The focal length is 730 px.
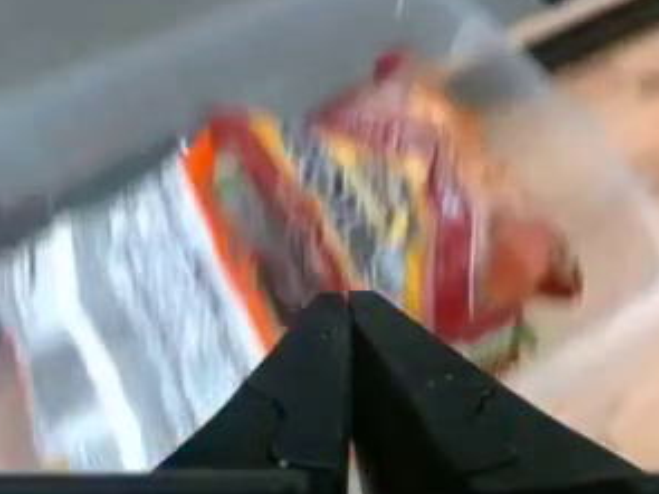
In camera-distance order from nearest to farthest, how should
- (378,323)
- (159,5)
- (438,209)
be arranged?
1. (378,323)
2. (438,209)
3. (159,5)

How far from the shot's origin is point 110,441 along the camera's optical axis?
0.812 ft

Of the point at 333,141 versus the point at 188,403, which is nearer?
the point at 188,403

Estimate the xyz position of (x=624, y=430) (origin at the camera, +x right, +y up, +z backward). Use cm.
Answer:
(14.9, -9.2, -38.1)

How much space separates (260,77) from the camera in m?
0.318

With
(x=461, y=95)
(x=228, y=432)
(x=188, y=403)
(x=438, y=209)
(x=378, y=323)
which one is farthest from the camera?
(x=461, y=95)

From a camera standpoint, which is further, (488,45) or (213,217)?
(488,45)

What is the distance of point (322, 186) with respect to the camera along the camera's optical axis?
271mm

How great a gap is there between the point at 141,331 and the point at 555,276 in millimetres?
153

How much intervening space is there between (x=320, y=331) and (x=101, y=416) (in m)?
0.184

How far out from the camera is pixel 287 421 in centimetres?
6.7

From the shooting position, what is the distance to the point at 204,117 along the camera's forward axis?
30.6cm

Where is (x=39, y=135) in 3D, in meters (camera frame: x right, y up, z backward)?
(-0.115, 0.044, -0.278)

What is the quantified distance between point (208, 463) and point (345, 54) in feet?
0.954

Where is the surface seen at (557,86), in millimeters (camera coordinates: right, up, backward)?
(150, 107, -482)

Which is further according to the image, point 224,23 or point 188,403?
point 224,23

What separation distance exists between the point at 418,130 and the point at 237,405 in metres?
0.230

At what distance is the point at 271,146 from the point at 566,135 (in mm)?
254

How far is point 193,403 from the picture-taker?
9.74 inches

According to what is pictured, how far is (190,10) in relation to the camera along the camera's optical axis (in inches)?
65.25

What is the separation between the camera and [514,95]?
29.2cm

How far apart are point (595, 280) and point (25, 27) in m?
1.558

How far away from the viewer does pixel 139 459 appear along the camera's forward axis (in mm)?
244
